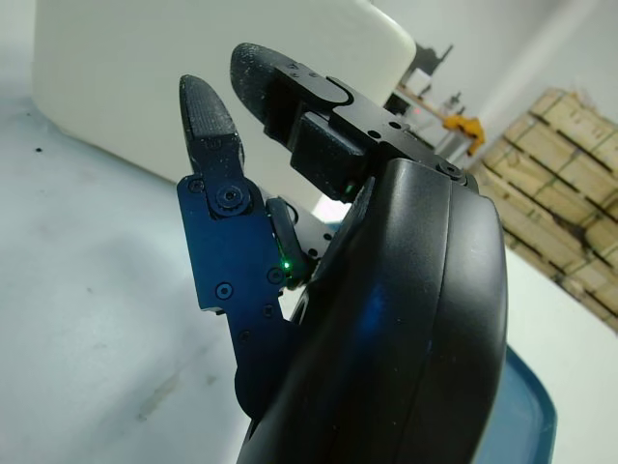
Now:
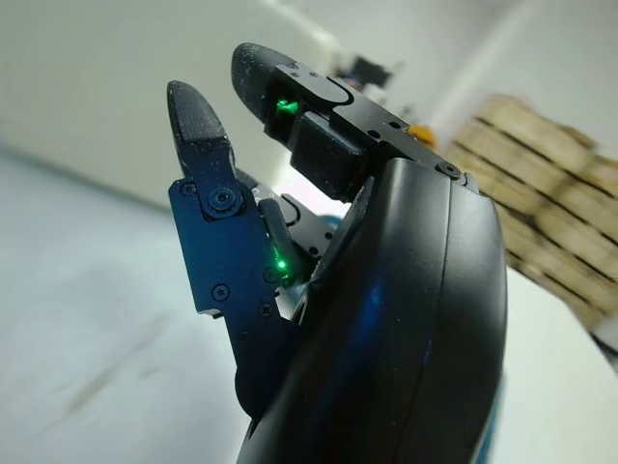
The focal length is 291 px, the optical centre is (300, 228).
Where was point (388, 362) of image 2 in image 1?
on the gripper
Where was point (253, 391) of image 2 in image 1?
on the gripper
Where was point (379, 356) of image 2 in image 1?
on the gripper
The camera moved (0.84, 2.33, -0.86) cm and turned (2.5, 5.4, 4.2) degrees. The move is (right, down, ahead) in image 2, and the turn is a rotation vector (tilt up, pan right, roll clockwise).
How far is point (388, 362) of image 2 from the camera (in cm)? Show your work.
In image 1: it moves with the camera, so can't triangulate
Depth by eye ≈ 5.0 cm
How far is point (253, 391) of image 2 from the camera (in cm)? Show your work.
In image 1: it moves with the camera, so can't triangulate
Depth by eye ≈ 6.9 cm
